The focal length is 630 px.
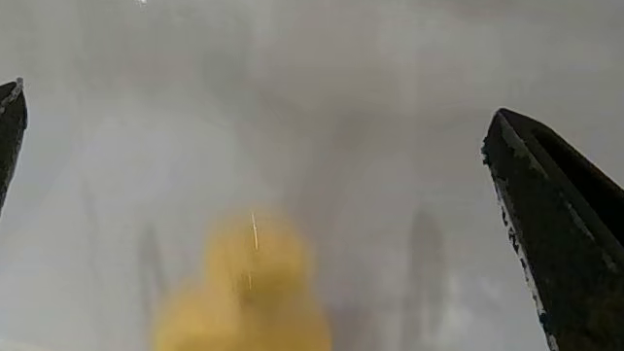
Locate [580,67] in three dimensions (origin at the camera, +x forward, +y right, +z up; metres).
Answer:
(0.228, 0.087, 0.036)

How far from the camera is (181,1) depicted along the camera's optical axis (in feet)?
0.736

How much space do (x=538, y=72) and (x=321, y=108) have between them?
0.074 meters

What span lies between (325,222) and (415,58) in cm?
8.3

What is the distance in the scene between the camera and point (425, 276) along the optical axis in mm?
291

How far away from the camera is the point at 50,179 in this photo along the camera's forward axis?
282mm

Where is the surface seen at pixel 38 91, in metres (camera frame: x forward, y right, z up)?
(0.253, -0.116, 0.035)

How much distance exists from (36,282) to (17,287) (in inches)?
0.53

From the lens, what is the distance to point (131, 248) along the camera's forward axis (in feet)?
0.994

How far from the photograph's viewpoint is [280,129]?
25.1 centimetres

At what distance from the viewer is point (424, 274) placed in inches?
11.45

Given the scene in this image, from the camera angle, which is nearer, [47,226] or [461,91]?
[461,91]

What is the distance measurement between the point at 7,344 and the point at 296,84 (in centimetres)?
24.1

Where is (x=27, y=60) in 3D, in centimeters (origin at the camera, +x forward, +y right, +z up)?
(24.4, -11.7, 4.7)

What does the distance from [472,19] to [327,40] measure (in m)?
0.048

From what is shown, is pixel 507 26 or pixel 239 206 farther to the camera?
pixel 239 206

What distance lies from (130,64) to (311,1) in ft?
0.250

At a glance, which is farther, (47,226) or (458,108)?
(47,226)

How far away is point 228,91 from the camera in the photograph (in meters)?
0.244

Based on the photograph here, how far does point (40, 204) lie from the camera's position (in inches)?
11.51

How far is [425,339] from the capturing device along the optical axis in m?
0.318
